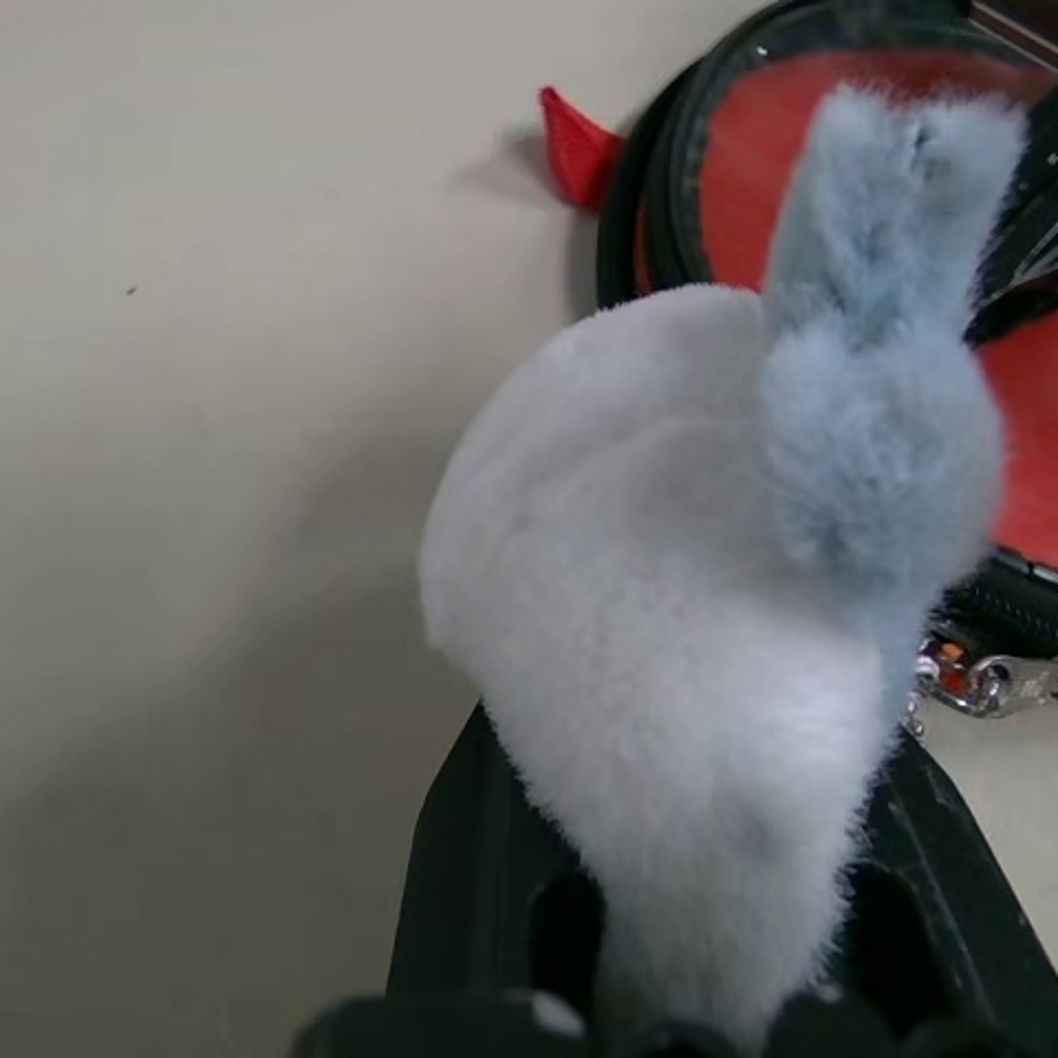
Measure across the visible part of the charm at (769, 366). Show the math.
True span ≈ 5.4 cm
Endpoints: (581, 858), (875, 93)
Span in pixels = √((875 - 581)² + (858 - 93)²) = 820 px
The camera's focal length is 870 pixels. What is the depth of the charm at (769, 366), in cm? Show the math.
Depth = focal length × true span / span in pixels = 870 × 5.4 / 820 = 5.7 cm
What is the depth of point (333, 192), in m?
0.161
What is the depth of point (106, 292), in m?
0.144
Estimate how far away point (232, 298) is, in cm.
14.7
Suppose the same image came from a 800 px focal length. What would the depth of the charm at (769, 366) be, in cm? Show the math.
Depth = focal length × true span / span in pixels = 800 × 5.4 / 820 = 5.3 cm
